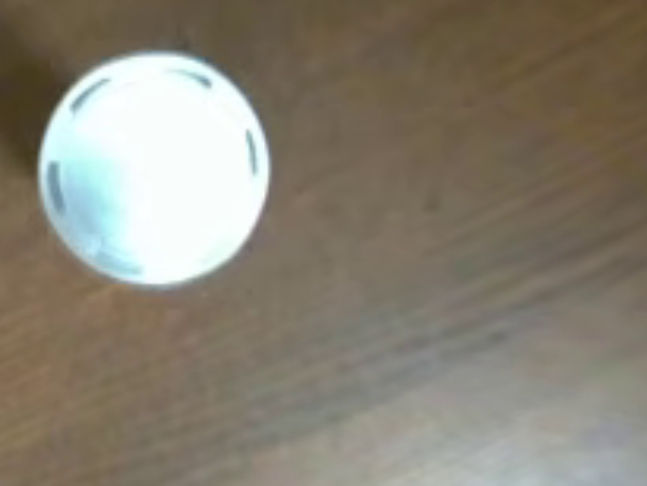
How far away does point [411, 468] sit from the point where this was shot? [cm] The camera sees point [411, 468] at a depth of 31.1 cm.
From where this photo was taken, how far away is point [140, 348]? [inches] The range from the camera to point [140, 348] is 11.4 in.
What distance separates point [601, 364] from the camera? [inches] The depth of point [601, 364] is 12.7 in.
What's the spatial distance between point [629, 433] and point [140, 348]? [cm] Between point [629, 433] and point [140, 348], the distance is 14.2 cm.
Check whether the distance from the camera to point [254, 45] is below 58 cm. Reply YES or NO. YES
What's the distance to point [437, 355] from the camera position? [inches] Looking through the camera, point [437, 355] is about 12.2 in away.
